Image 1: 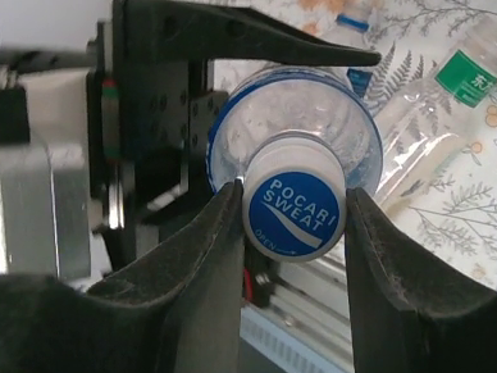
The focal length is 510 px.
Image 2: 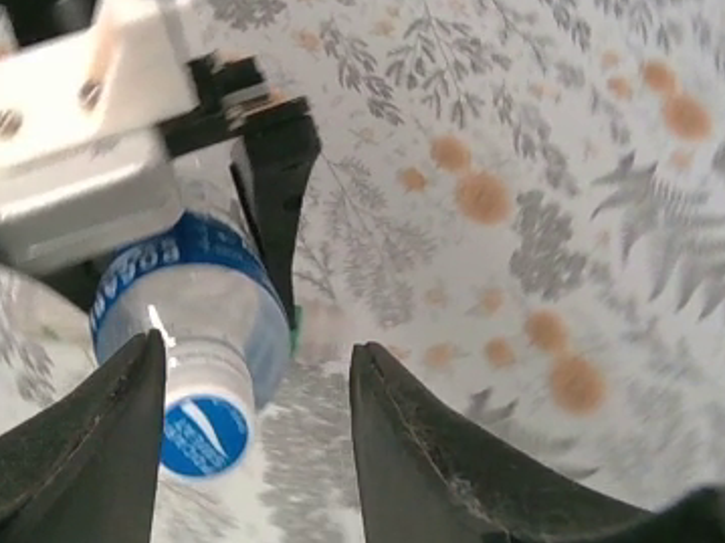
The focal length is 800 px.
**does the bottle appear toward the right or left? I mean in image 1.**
right

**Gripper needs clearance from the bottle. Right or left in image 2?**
right

